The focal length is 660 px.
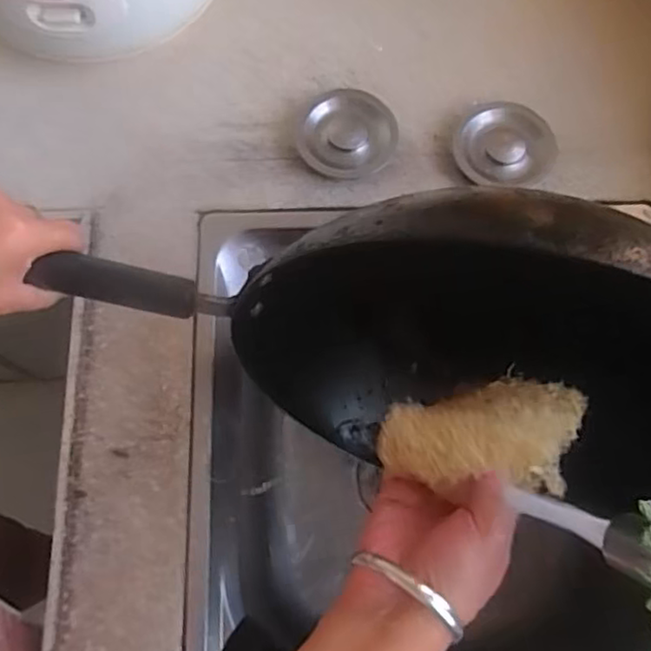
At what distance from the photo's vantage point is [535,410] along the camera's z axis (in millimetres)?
344

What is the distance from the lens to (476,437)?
327 mm

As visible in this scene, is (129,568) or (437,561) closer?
(437,561)

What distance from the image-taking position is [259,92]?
1.878 feet

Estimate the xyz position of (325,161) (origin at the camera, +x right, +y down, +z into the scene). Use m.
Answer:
(0.000, -0.134, 0.538)

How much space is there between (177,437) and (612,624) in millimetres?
416

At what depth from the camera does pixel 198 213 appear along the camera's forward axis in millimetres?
539

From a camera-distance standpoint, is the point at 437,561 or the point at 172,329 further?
the point at 172,329

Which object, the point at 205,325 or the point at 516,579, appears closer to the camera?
the point at 205,325

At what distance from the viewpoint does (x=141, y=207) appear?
0.54 m

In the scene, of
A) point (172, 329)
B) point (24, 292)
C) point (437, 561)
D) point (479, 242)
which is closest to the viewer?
point (479, 242)

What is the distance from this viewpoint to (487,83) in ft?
1.89

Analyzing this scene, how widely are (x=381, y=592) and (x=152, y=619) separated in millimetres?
205

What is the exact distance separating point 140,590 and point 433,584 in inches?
9.14

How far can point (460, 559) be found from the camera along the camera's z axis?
0.32m

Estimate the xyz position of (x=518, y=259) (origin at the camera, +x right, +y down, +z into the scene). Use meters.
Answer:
(0.123, -0.042, 0.418)

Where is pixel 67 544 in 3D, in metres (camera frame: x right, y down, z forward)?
(-0.180, 0.153, 0.459)

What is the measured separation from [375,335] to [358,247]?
0.17 meters

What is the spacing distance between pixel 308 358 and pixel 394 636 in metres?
0.21

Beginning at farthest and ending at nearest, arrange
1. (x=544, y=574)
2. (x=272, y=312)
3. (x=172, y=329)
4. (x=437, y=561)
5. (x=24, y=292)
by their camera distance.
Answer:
(x=544, y=574), (x=172, y=329), (x=272, y=312), (x=24, y=292), (x=437, y=561)

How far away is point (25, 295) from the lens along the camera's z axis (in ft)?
1.29

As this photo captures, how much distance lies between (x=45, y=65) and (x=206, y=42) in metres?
0.14

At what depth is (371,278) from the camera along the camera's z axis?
1.432ft
